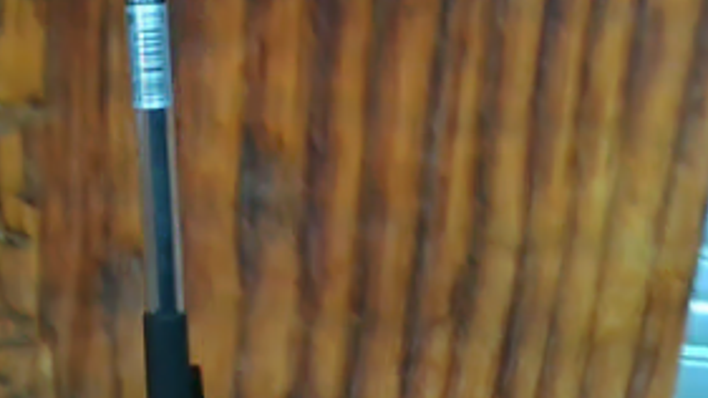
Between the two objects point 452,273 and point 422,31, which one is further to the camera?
point 452,273

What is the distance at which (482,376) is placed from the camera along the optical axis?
0.43 m

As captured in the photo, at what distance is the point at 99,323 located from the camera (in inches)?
16.21

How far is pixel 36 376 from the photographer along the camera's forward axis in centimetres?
42.0

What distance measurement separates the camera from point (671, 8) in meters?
0.38

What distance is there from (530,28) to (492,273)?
0.291 feet

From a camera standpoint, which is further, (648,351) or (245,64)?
(648,351)

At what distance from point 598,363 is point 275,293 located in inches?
4.71

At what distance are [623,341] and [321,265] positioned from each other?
0.367 feet

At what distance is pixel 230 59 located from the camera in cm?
37.4

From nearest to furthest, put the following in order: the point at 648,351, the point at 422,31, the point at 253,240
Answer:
the point at 422,31
the point at 253,240
the point at 648,351

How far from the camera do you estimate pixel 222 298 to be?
41.1 centimetres

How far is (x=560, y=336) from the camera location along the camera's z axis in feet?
1.40

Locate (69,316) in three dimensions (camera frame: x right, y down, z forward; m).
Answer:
(-0.104, 0.043, 0.410)

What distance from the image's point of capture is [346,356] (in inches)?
16.70

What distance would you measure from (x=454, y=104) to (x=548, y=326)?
0.09 metres

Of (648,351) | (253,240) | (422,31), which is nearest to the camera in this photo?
(422,31)

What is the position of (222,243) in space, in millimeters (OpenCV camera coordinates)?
(-46, 16, 402)

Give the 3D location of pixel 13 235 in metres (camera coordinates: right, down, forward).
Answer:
(-0.121, 0.013, 0.395)

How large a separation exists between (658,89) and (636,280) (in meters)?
0.07

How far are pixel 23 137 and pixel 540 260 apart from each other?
0.18 metres

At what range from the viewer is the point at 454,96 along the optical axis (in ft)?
1.26
